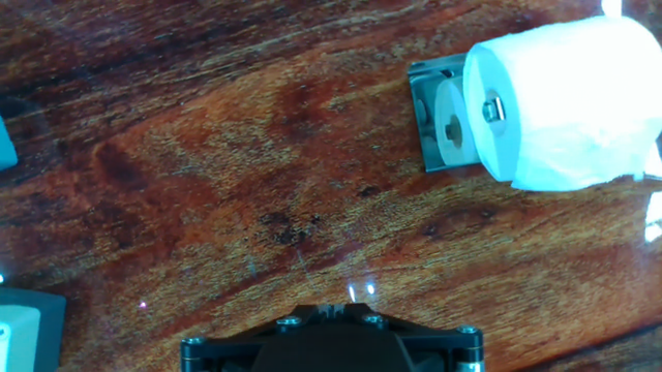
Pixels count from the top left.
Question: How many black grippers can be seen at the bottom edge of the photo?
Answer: There is one black gripper at the bottom edge.

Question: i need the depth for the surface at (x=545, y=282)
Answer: 45.3 centimeters

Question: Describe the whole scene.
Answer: A white paper roll on a shiny metal holder lies at the upper right of a glossy reddish-brown wooden surface. Parts of blue and grey objects show at the left edge. A black gripper reaches in from the bottom.

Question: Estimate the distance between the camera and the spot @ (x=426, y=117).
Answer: 43.5 centimeters

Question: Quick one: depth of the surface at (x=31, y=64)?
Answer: 42.5 centimeters

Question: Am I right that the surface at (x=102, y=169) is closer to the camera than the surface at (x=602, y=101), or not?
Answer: no

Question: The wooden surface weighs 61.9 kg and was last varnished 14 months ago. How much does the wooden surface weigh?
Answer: 61.9 kg

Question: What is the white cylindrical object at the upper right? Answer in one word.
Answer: Roll

